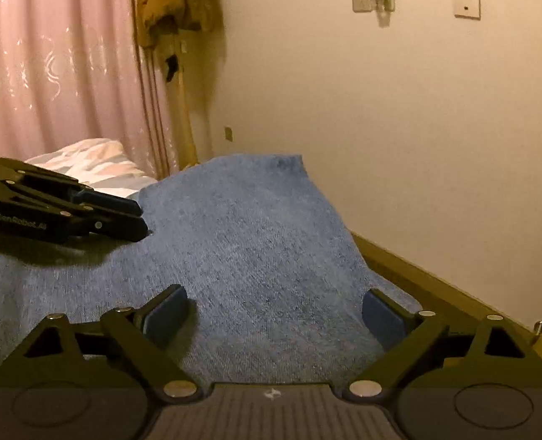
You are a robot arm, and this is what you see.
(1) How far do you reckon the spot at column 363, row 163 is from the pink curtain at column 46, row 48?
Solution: 1.703 metres
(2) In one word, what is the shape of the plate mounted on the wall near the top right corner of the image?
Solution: Rectangular
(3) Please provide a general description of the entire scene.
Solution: A large piece of blue-grey material fills the centre of an indoor room, with black gripper parts visible along the bottom and at the left edge. Behind it are a pink curtain, some patterned fabric and a yellowish-brown item hanging near the corner. A plain, light-coloured wall with a brown strip along its base occupies the right side.
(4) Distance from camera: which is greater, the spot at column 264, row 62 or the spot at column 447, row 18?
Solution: The spot at column 264, row 62
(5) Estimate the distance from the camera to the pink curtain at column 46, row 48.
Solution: 1.136 metres
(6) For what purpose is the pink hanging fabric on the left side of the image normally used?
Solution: It is normally used to cover a window or opening in order to block light and provide privacy.
